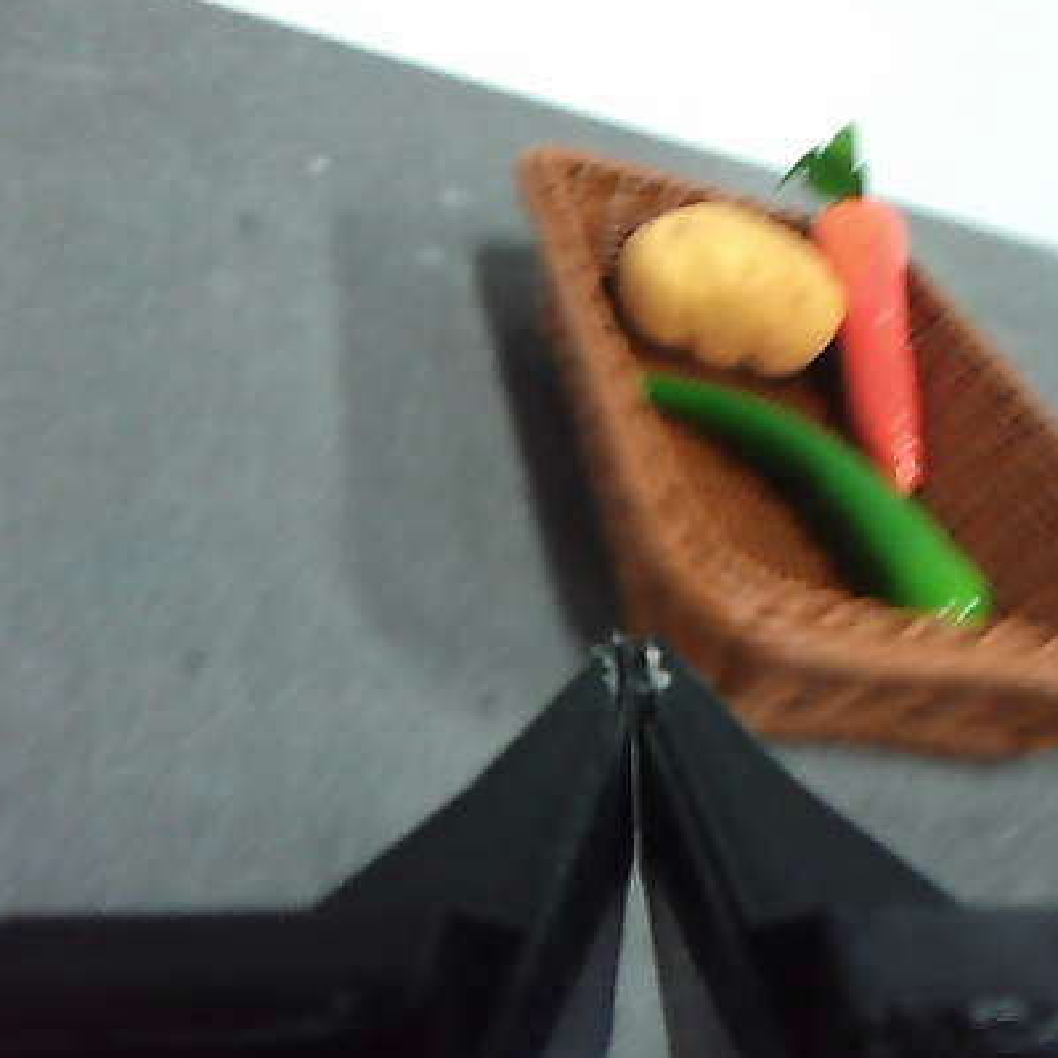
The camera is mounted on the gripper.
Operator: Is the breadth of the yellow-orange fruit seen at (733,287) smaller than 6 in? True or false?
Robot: True
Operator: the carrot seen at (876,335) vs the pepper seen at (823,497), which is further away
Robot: The carrot
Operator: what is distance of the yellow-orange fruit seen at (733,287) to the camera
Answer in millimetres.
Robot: 454 mm
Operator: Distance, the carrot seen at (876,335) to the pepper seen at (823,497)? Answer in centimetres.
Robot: 10.5 cm
